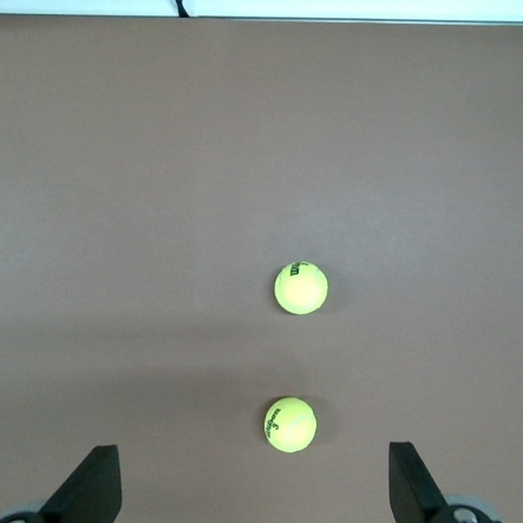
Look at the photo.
1. Before the grasp: does the yellow-green tennis ball at (291, 419) fit within a 32 millimeters grip aperture?
A: Yes
B: No
B
